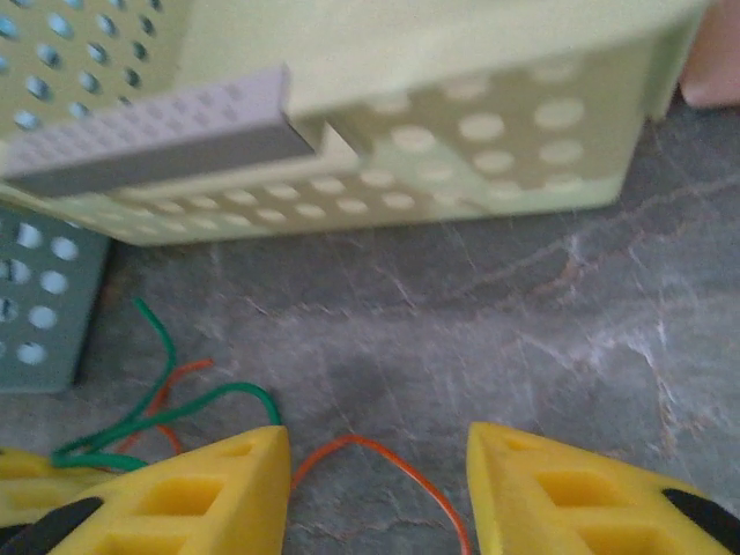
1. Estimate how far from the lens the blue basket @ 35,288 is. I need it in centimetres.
17.9
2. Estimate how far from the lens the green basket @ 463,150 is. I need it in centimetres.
9.8
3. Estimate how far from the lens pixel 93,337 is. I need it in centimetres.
20.3
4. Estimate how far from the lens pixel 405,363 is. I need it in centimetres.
14.1
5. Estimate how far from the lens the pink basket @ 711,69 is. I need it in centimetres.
10.8
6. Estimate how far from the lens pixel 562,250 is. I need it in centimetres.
13.1
